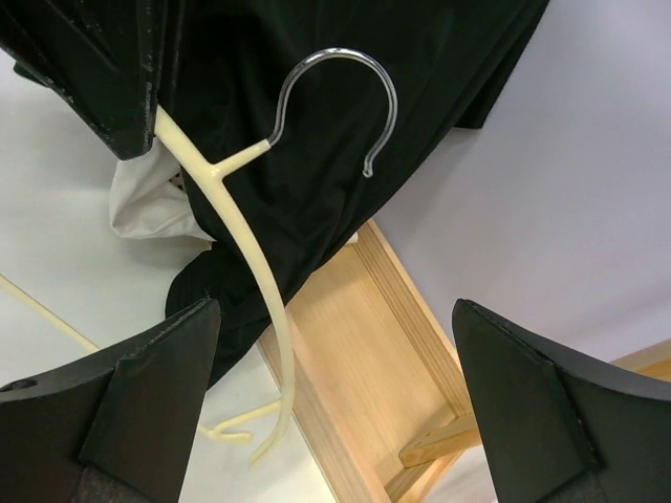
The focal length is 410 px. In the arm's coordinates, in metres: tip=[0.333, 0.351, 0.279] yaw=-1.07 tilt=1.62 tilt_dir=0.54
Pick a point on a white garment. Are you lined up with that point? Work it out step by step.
White garment: pixel (148, 206)
Where the gripper would land if lowered vertically: (134, 480)
Gap right in the image ≈ -0.073 m, after correcting for the viewing angle (in raw pixels, the point is right of the landing spot)
Gap up in the image ≈ 0.212 m
Image right, in the arm's axes = (cos(yaw), sin(yaw)) = (cos(-1.07), sin(-1.07)) = (0.480, -0.877)
Image up, in the arm's axes = (-sin(yaw), cos(yaw)) = (0.877, 0.480)
Move = gap right × image right + gap up × image up = -0.073 × (0.480, -0.877) + 0.212 × (0.877, 0.480) = (0.151, 0.166) m
New position = tip + move = (0.333, 0.351) + (0.151, 0.166) = (0.484, 0.517) m
Length of the move = √(0.151² + 0.166²) = 0.224 m
Lined up (within 0.02 m)? 0.224 ≥ 0.02, so no
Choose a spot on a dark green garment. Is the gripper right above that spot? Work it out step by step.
Dark green garment: pixel (448, 52)
Where the gripper would land if lowered vertically: (134, 480)
Gap right in the image ≈ 0.124 m
Gap up in the image ≈ 0.377 m
Image right, in the arm's axes = (cos(yaw), sin(yaw)) = (cos(-1.07), sin(-1.07)) = (0.480, -0.877)
Image up, in the arm's axes = (-sin(yaw), cos(yaw)) = (0.877, 0.480)
Move = gap right × image right + gap up × image up = 0.124 × (0.480, -0.877) + 0.377 × (0.877, 0.480) = (0.390, 0.072) m
New position = tip + move = (0.333, 0.351) + (0.390, 0.072) = (0.723, 0.423) m
Length of the move = √(0.390² + 0.072²) = 0.397 m
Lined up (within 0.02 m)? 0.397 ≥ 0.02, so no
